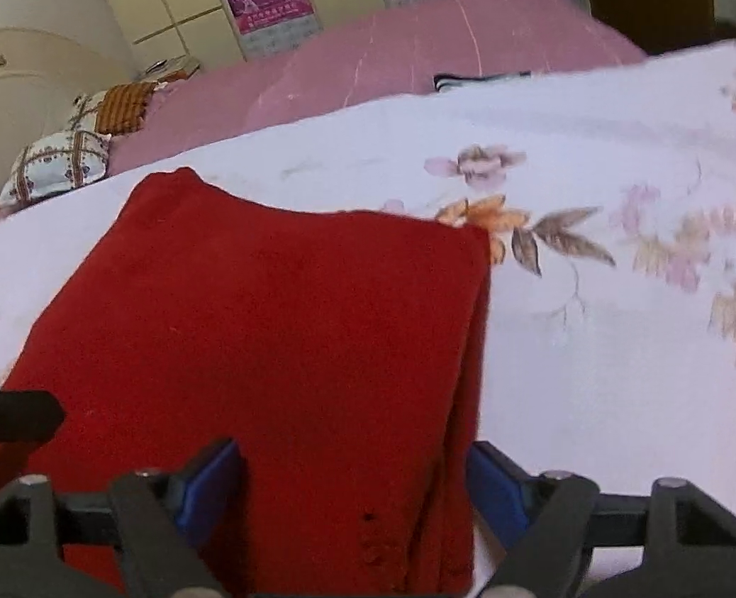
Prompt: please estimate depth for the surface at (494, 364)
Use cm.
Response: 20.3 cm

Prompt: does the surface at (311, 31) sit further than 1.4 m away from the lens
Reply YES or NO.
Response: YES

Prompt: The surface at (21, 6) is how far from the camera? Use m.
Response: 1.598 m

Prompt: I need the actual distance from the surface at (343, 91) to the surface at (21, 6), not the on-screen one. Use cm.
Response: 164.9 cm

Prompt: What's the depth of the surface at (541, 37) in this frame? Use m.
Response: 1.116 m

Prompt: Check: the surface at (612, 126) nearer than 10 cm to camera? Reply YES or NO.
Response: NO

